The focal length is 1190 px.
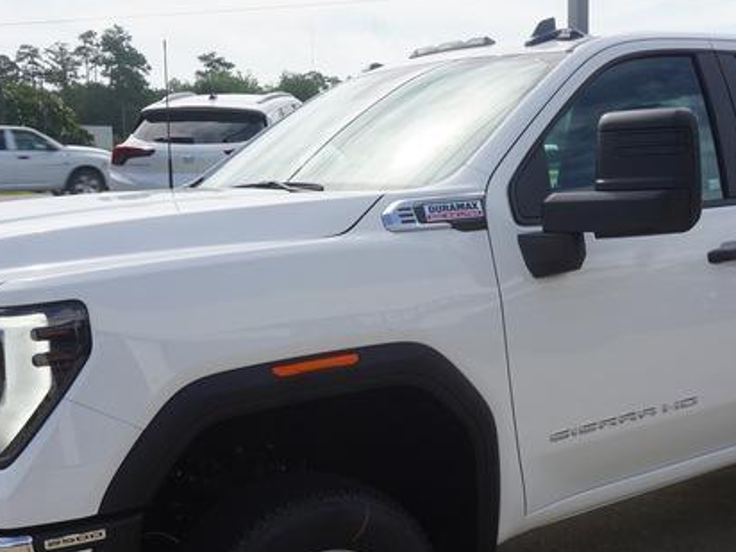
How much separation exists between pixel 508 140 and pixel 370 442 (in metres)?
0.94

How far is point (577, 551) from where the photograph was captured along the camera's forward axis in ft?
15.3

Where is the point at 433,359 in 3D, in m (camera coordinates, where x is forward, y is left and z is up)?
(3.01, -0.17, -0.21)

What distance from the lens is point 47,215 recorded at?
3.12 metres

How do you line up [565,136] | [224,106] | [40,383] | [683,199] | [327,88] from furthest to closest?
[224,106]
[327,88]
[565,136]
[683,199]
[40,383]

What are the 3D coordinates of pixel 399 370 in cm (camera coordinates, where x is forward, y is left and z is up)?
(295, -8, -24)

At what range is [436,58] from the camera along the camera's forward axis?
14.0 feet

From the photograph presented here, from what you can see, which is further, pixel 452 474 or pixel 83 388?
pixel 452 474

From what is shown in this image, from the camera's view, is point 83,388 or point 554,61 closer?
point 83,388

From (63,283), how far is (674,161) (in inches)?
58.9

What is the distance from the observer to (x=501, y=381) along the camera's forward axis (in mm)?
3171

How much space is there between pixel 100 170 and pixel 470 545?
2312cm

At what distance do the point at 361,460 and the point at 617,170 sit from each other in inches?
42.8

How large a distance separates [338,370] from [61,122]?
60349 mm

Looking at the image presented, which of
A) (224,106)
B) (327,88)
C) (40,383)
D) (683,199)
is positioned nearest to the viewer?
(40,383)

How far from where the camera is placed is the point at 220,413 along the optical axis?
2.69m

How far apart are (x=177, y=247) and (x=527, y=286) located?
3.24 feet

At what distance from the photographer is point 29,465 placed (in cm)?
246

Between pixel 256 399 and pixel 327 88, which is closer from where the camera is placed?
pixel 256 399

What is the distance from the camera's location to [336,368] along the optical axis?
286 centimetres

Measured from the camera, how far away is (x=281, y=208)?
302 centimetres

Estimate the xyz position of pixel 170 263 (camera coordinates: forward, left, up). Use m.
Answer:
(2.72, 0.44, 0.03)

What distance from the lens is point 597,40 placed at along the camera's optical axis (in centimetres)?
376
